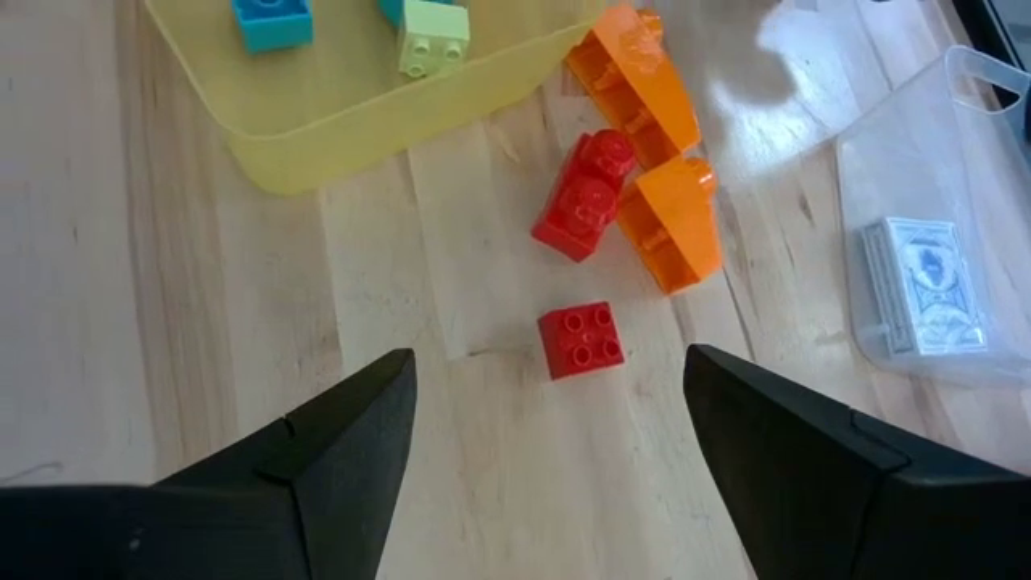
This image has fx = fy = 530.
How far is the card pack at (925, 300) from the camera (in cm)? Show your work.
Actual size ≈ 9.0 cm
Opposite edges: (901, 218), (942, 355)
Size in the image = √((942 − 901)² + (355 − 218)²) = 143 px
Distance = focal length × actual size ÷ size in the image = 530 × 9.0 ÷ 143 = 33.4 cm
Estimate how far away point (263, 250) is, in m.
0.234
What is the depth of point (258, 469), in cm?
6.0
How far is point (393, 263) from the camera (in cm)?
25.1
